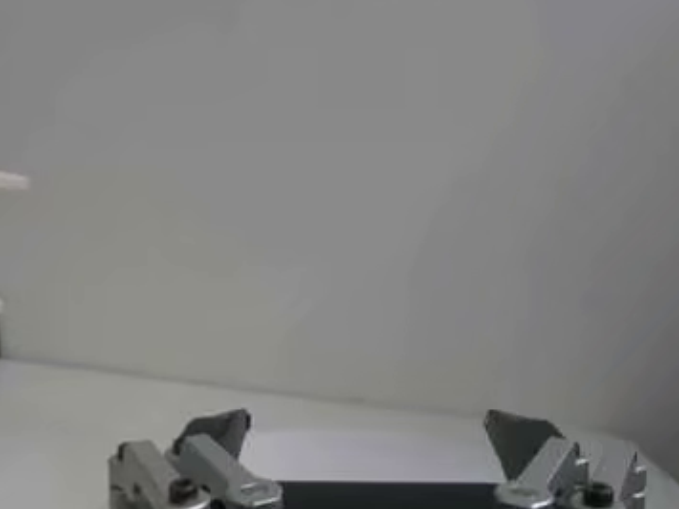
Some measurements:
(1) Please estimate how far the surface at 81,79 lies from the surface at 345,33. Use inches. Tell me briefly.
Solution: 9.9 in or so.
(2) What's the camera's distance to the surface at 347,60 (inches)? Answer in a sentence.
Solution: I'd estimate 23.5 in.
(3) the depth at the surface at 440,391 (inches)? Answer in a sentence.
Solution: I'd say 24.7 in.
